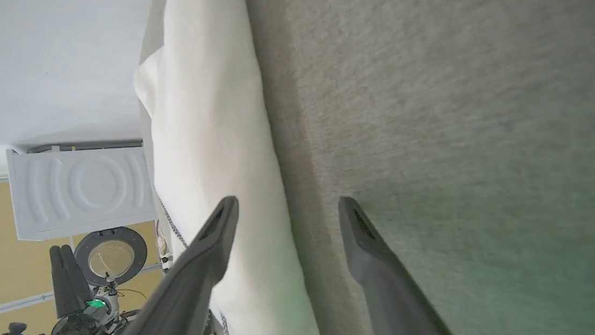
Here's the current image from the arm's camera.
### Can you tell how far the spot at pixel <559, 191> is from the camera? (in cm)
Approximately 6.3cm.

### Can you tell how far the spot at pixel <322, 113> is from the camera? (in cm)
Approximately 12.1cm.

### Can you tell how far the spot at pixel <518, 322> is from the camera? (in cm)
Approximately 7.3cm.

### Can you tell how far the spot at pixel <329, 307> is from the camera? (in cm)
Approximately 14.4cm.

